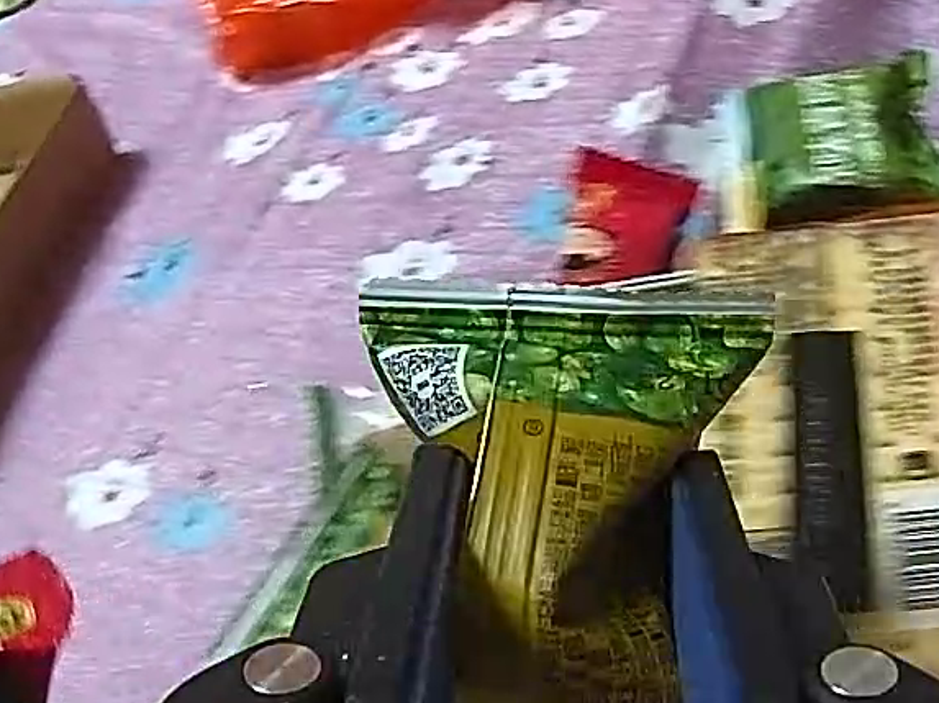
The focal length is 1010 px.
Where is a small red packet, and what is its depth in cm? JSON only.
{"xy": [628, 215], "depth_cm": 23.4}
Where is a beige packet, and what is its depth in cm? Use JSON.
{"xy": [898, 395], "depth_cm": 17.4}
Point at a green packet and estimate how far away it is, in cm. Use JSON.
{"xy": [841, 133], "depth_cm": 21.7}
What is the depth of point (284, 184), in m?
0.32
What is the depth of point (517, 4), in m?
0.35
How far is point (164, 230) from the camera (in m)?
0.32
